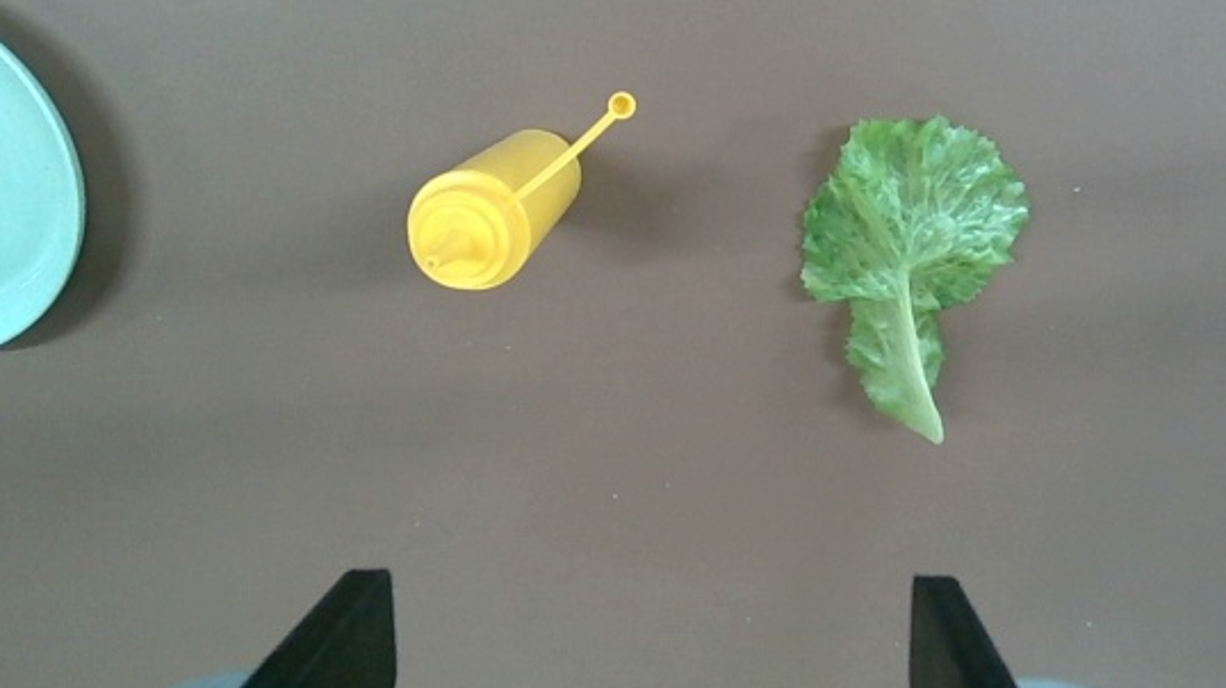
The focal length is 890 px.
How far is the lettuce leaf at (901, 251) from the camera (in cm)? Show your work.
True size ≈ 13.8 cm
Endpoints: (857, 367), (951, 123)
Size in the image = sqrt((951 - 857)^2 + (367 - 123)^2) = 261 px
Depth = focal length * true size / size in the image = 890 * 13.8 / 261 = 47.1 cm
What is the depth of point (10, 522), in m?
0.53
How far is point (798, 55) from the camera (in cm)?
45.4
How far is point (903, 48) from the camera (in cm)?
45.3
